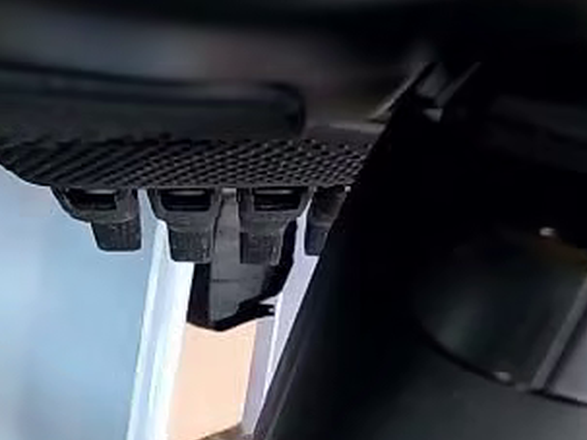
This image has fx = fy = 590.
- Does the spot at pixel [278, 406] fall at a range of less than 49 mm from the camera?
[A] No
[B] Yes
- A
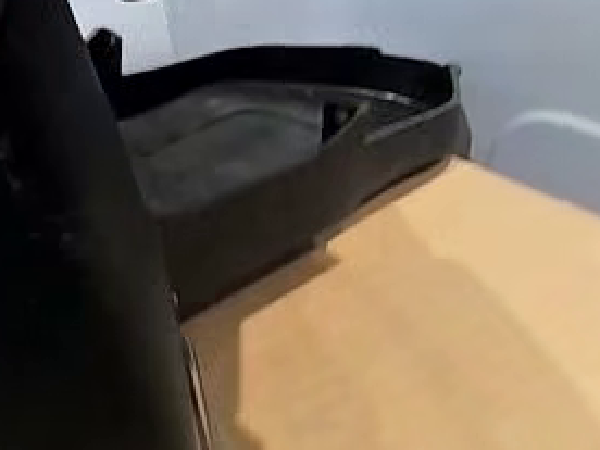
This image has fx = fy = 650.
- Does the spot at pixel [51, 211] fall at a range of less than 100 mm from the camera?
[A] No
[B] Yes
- B
